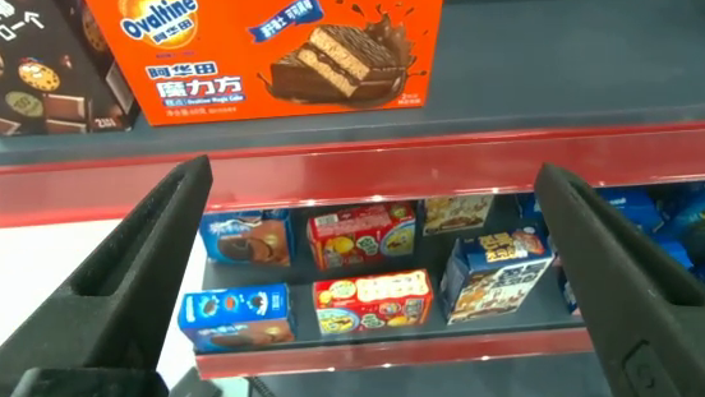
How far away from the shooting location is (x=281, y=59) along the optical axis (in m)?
0.20

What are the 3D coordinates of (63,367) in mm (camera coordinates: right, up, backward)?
(-45, -27, -64)

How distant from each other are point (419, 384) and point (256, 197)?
74.8cm

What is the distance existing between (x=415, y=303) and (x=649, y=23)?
341 millimetres

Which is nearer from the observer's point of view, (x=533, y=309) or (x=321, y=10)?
(x=321, y=10)

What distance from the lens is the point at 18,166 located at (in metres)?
0.22

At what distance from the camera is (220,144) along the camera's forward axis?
0.734 ft

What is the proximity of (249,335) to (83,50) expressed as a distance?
377mm

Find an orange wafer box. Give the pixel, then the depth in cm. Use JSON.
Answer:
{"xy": [263, 41], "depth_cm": 19.6}

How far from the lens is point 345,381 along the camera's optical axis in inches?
33.26

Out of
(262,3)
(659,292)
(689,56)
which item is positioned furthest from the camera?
(689,56)

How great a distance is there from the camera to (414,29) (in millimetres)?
198

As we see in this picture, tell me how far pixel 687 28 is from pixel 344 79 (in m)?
0.24

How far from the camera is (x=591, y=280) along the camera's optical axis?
0.10 m

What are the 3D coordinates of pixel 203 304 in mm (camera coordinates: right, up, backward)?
(-169, -120, -471)

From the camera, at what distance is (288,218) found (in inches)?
21.06

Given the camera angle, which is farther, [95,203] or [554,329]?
[554,329]

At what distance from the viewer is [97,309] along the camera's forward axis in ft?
0.24
